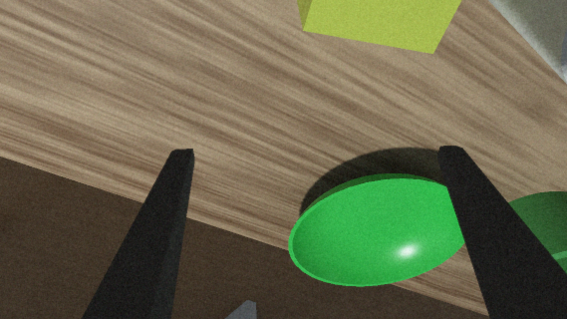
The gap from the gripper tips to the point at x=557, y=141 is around 25.9 centimeters.
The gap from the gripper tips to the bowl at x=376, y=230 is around 25.9 centimeters.
